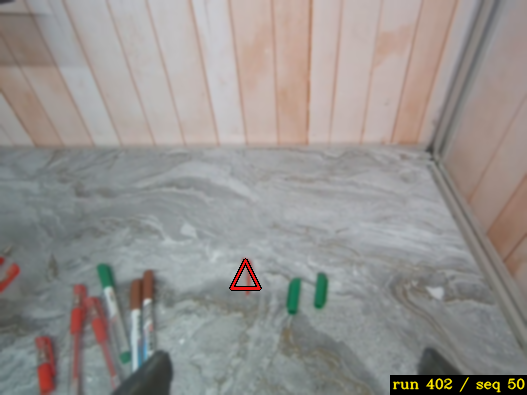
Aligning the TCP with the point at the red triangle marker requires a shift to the left.
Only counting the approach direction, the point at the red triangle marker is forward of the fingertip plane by 24cm.
